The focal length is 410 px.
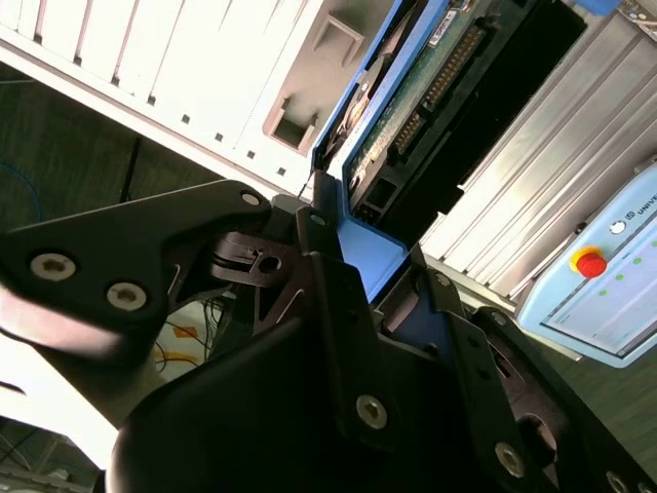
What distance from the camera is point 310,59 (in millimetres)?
406

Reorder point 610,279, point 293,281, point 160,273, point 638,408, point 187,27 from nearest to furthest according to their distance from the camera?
point 160,273, point 293,281, point 187,27, point 610,279, point 638,408

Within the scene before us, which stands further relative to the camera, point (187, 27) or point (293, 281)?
point (187, 27)

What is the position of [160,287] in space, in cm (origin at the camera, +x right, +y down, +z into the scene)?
(-3.0, 0.8, 7.2)

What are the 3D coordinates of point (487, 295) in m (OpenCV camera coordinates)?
(0.223, 0.072, 0.566)

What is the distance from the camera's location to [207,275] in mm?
104

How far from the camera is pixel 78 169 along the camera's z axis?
1355 millimetres

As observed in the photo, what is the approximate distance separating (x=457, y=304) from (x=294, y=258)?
0.162 ft

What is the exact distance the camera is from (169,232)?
3.35 inches

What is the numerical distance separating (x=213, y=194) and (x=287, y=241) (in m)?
0.024

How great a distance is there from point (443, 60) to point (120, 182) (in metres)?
1.465

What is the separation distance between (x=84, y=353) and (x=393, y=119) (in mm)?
109

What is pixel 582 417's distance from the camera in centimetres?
9.5

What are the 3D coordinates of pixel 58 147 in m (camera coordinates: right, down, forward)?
(-0.880, -0.316, 1.314)

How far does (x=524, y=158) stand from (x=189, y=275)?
0.459 meters

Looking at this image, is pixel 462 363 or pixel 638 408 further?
pixel 638 408

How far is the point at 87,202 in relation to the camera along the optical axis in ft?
4.657

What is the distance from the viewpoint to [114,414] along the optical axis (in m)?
0.063

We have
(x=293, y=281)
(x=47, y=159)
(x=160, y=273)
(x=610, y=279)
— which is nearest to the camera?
(x=160, y=273)

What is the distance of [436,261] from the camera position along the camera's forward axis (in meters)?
0.538

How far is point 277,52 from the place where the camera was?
410 mm

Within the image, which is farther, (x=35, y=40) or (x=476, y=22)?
(x=35, y=40)

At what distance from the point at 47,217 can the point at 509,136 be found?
1579 mm
